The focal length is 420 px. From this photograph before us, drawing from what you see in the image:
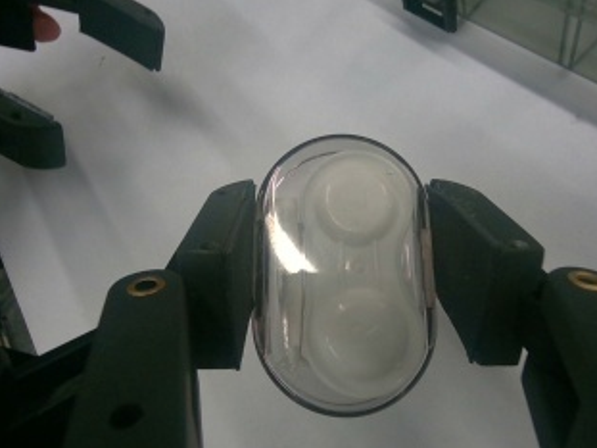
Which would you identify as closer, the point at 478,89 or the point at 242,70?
the point at 478,89

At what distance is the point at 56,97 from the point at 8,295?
113.4 cm

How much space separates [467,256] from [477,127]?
95mm

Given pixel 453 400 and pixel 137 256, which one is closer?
pixel 453 400

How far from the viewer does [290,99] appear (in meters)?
0.201

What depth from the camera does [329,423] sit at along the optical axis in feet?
0.489

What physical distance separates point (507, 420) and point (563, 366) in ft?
0.254

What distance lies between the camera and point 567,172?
139 millimetres

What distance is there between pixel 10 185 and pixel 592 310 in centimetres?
32.9

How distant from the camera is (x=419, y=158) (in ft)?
0.538

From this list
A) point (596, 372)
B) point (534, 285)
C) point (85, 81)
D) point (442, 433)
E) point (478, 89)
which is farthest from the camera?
point (85, 81)

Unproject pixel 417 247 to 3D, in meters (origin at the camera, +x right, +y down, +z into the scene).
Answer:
(0.024, 0.005, 0.082)

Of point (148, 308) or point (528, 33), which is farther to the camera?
point (528, 33)

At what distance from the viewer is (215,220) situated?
0.285 feet

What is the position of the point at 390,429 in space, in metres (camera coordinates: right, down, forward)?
(0.031, 0.069, 0.140)

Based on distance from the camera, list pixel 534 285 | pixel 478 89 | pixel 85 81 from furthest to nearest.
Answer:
1. pixel 85 81
2. pixel 478 89
3. pixel 534 285

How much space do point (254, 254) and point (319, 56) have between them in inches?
5.53

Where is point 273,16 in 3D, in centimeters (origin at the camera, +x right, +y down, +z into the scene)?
(-1.3, -11.1, 22.3)

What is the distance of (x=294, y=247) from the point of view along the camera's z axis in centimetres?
8.6

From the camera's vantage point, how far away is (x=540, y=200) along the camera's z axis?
140 mm

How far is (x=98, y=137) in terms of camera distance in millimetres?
258

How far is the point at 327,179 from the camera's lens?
87 millimetres

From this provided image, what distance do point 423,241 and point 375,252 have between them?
0.011m
